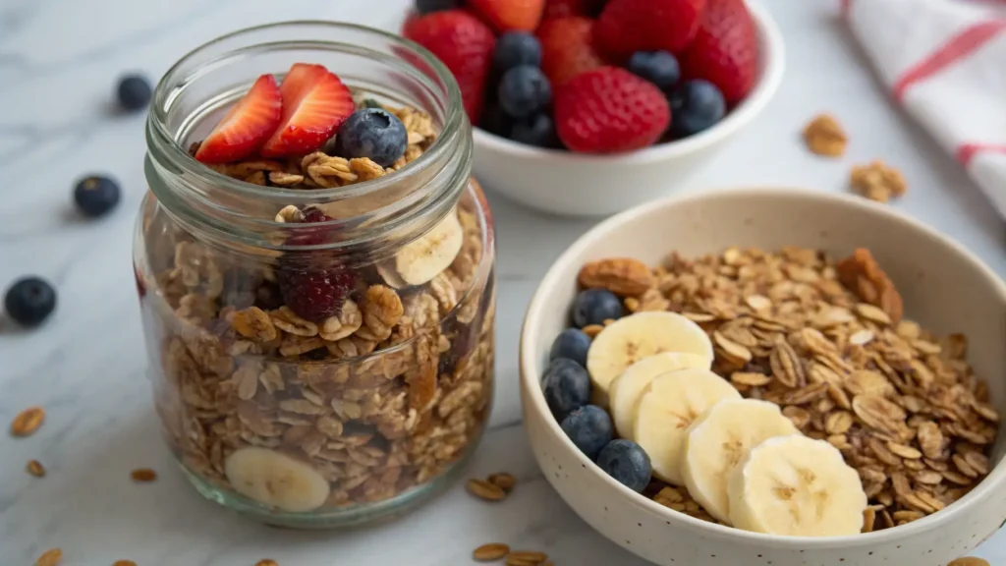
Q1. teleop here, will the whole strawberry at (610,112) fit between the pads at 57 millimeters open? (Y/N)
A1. Y

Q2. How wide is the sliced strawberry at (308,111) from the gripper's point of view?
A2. 16 millimeters

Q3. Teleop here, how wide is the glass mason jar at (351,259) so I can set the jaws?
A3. 83 millimeters

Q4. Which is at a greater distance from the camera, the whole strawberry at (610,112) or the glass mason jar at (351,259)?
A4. The whole strawberry

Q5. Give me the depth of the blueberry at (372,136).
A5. 369 millimeters

